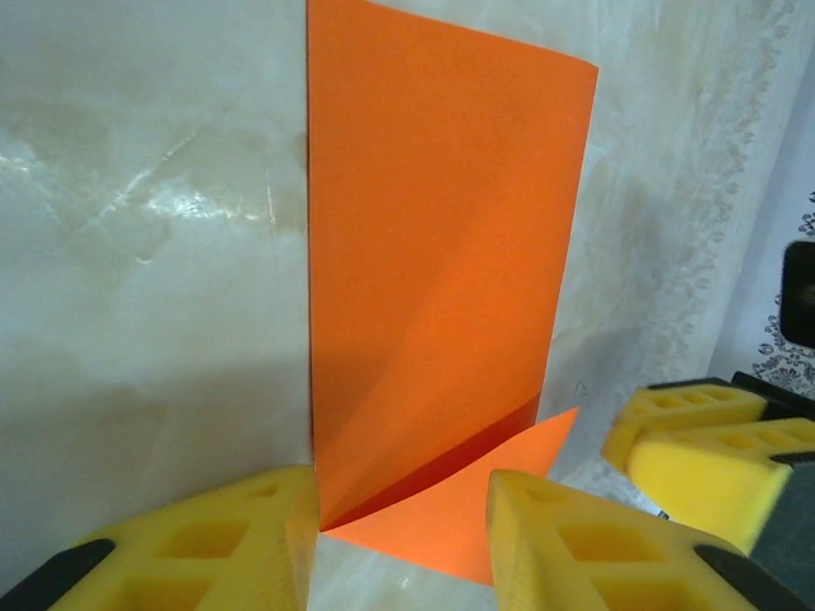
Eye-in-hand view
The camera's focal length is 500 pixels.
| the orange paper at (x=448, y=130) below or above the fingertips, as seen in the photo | above |
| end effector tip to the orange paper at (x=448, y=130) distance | 7.3 cm |
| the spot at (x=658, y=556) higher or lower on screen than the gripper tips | lower |
